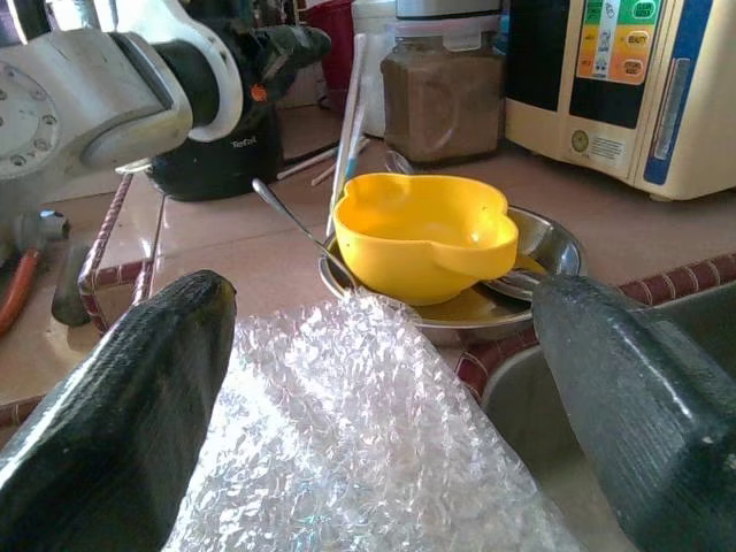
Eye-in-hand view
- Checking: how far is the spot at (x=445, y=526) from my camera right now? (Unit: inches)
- 5.3 in
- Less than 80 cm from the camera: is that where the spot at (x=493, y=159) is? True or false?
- True
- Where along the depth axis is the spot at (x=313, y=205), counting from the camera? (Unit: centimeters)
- 45.8 cm
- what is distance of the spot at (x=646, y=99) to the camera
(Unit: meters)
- 0.341 m
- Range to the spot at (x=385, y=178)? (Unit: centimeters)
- 32.7 cm
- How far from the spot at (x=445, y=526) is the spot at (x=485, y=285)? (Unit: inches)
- 7.3 in
